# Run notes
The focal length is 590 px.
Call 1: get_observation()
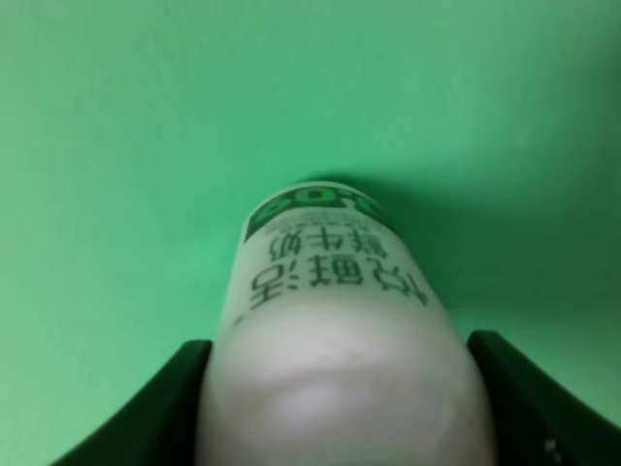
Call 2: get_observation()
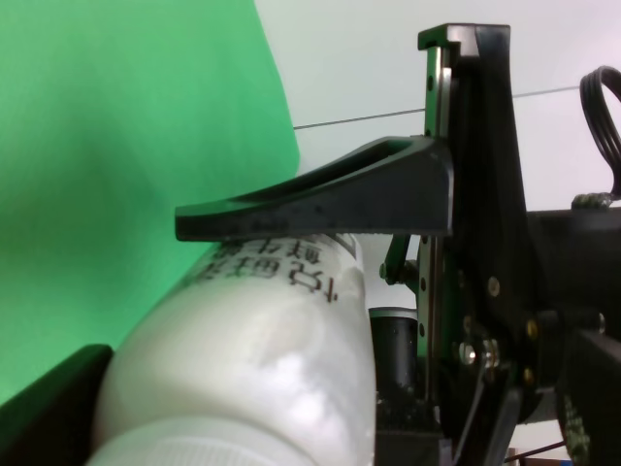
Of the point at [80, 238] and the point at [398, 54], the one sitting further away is the point at [398, 54].
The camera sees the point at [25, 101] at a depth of 34 centimeters.
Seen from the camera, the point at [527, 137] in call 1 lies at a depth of 21 centimeters.
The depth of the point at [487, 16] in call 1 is 20 centimeters.
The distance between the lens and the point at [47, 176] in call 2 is 36 centimeters.
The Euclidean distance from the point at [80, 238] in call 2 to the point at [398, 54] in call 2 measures 45 centimeters.
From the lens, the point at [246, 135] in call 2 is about 61 centimeters away.
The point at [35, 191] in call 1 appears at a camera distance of 22 centimeters.
